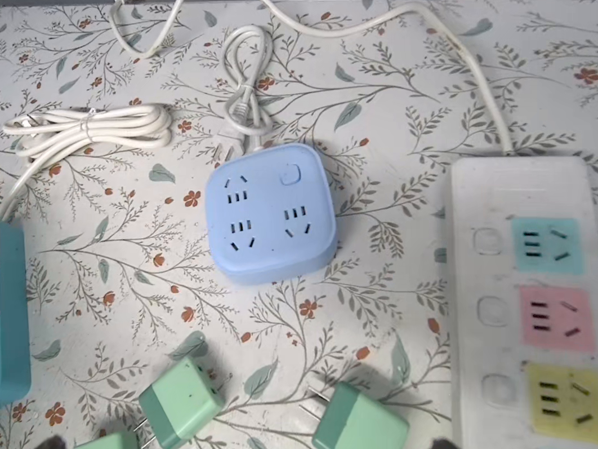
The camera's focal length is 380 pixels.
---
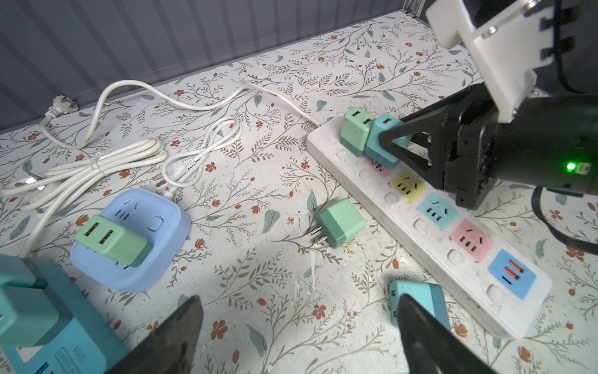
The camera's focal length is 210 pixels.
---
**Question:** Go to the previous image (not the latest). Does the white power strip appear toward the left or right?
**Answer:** Right

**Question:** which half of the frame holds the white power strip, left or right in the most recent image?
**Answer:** Right

